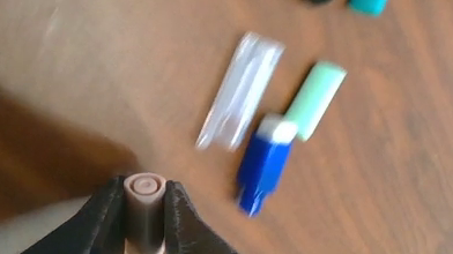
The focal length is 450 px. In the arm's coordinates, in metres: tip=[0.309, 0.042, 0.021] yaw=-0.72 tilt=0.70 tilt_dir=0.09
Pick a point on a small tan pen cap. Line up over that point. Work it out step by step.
Small tan pen cap: pixel (145, 216)
Spot straight below the gripper: (131, 177)
Offset right in the picture ≈ -0.009 m (measured parallel to the ground, though from here the point appears right of the landing spot)
Offset up in the picture ≈ 0.003 m
Picture right, in the arm's axes = (cos(yaw), sin(yaw)) = (cos(-0.72), sin(-0.72)) = (0.752, -0.659)
Picture up, in the arm's axes = (-sin(yaw), cos(yaw)) = (0.659, 0.752)
Move = offset right * picture right + offset up * picture up = -0.009 * (0.752, -0.659) + 0.003 * (0.659, 0.752) = (-0.005, 0.008) m
Goal = tip + move = (0.309, 0.042) + (-0.005, 0.008) = (0.304, 0.050) m
Distance to move = sqrt((-0.005)^2 + 0.008^2) = 0.009 m
Lined up already (within 0.02 m)? 0.009 < 0.02, so yes
